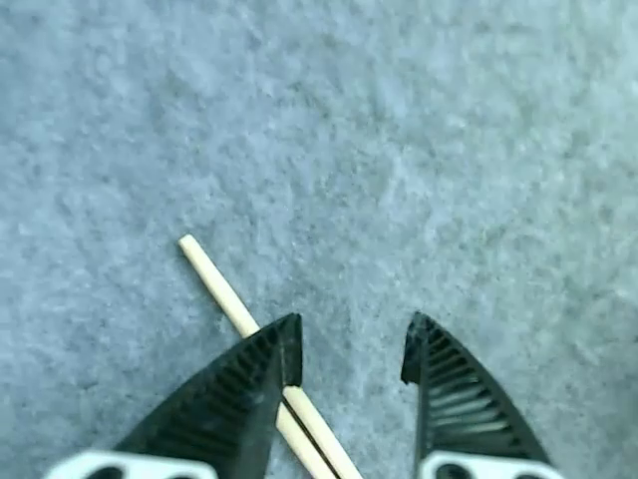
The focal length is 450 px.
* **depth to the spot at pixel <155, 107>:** 0.133 meters.
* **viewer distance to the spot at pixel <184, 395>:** 0.091 meters.
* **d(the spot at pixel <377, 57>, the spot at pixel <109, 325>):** 0.115 meters.
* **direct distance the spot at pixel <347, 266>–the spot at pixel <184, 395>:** 0.067 meters.
